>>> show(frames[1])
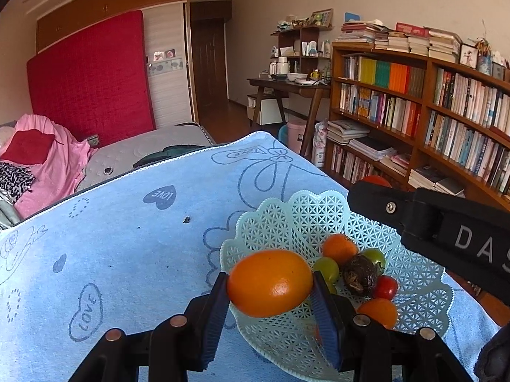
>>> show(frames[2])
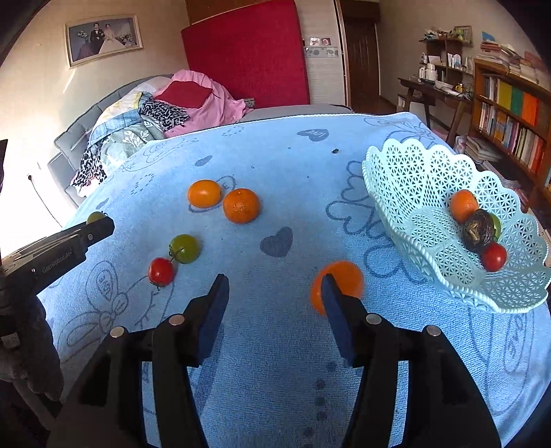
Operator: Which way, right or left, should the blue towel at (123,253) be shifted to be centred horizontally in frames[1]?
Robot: Right
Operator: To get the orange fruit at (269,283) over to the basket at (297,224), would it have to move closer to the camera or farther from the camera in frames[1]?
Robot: Farther
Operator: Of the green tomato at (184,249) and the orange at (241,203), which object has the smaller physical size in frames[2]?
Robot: The green tomato
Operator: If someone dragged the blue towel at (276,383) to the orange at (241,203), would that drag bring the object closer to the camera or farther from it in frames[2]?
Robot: Farther
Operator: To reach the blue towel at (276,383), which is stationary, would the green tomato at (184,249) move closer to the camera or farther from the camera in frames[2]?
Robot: Closer
